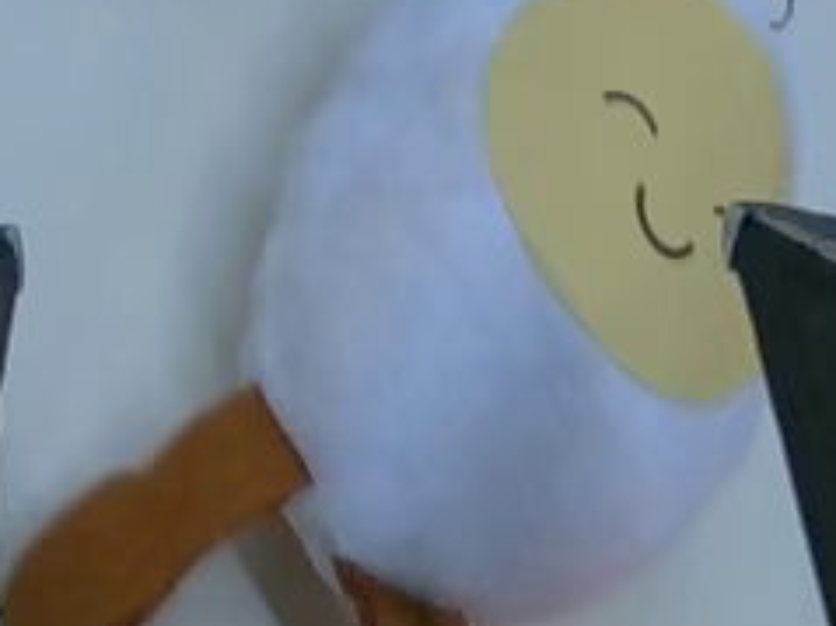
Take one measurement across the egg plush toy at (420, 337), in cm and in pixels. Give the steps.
Real span ≈ 5.4 cm
Endpoints: (266, 235), (691, 518)
Apparent span = √((691 − 266)² + (518 − 235)²) = 511 px
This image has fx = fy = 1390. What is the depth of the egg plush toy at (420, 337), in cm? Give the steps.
Depth = focal length × real span / apparent span = 1390 × 5.4 / 511 = 14.7 cm
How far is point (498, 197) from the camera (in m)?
0.137
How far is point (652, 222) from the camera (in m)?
0.147
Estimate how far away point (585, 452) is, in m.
0.138
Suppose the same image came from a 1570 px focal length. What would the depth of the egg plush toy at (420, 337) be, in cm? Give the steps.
Depth = focal length × real span / apparent span = 1570 × 5.4 / 511 = 16.6 cm
